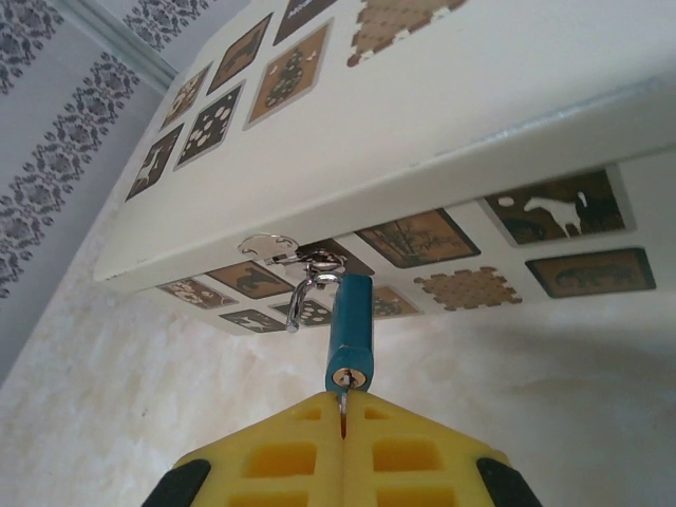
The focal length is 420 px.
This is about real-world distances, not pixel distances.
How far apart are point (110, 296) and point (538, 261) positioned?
16.31 inches

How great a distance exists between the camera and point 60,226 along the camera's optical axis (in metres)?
0.636

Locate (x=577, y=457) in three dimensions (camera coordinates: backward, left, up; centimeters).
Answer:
(-11.4, -6.6, -5.5)

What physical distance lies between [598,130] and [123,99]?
0.816 meters

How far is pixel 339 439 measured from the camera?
0.070m

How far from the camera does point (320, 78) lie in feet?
0.440

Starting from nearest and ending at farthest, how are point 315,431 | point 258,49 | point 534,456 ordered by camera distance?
point 315,431
point 534,456
point 258,49

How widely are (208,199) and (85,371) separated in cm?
30.7

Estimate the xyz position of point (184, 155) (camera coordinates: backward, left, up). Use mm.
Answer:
(-187, 70, 46)

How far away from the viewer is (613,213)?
9.4 centimetres

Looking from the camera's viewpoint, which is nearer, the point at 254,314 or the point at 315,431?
the point at 315,431

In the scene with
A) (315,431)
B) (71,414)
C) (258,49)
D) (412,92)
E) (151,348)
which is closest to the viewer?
(315,431)

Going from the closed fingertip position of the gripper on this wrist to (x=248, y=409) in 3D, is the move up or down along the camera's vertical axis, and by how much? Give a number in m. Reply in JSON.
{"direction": "down", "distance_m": 0.041}

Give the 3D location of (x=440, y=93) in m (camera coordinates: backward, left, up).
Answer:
(-0.092, -0.023, 0.037)

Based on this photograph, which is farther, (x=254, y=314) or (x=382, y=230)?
(x=254, y=314)

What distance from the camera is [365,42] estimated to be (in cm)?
12.5

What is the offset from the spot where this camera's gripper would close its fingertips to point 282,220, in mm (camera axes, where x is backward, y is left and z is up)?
(-22, 16, 46)

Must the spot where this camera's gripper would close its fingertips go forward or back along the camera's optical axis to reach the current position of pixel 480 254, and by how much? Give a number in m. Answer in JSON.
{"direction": "forward", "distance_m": 0.024}

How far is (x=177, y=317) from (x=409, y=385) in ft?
0.667

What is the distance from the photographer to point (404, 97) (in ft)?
0.329

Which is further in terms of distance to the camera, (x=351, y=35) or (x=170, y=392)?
(x=170, y=392)

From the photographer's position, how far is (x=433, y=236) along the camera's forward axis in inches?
4.44

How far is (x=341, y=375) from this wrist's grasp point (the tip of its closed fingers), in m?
0.009

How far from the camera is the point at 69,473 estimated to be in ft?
0.972

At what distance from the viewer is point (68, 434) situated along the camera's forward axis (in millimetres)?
326

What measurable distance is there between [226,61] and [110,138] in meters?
0.597
